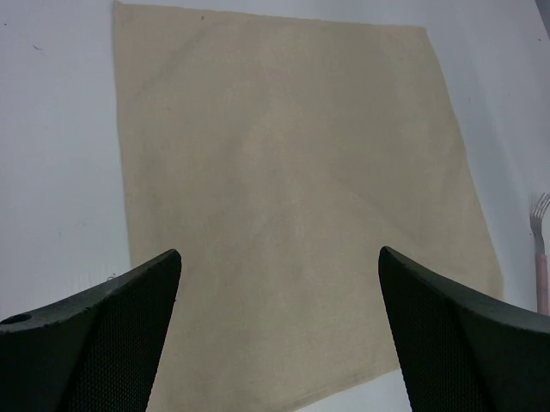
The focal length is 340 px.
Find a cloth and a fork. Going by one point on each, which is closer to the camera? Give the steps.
Cloth: at (293, 146), depth ≈ 42.8 cm
Fork: at (537, 212), depth ≈ 55.3 cm
Depths: 42.8 < 55.3
Closer to the camera: cloth
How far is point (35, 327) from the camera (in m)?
0.063
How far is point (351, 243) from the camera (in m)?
0.426
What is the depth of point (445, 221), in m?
0.483
